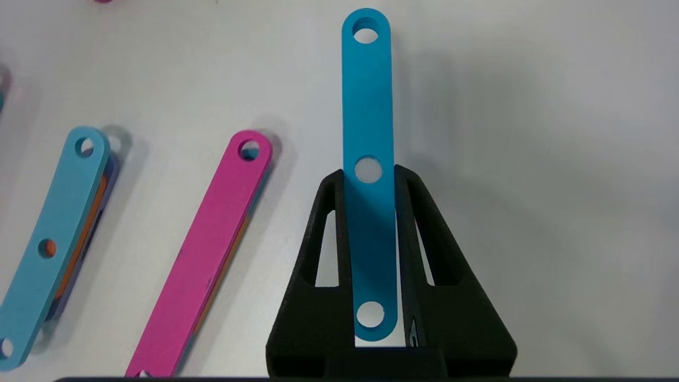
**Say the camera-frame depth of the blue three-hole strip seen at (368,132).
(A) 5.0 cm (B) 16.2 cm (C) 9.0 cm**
B

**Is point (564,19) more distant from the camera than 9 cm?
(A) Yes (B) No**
A

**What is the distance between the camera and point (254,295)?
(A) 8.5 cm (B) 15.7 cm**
B

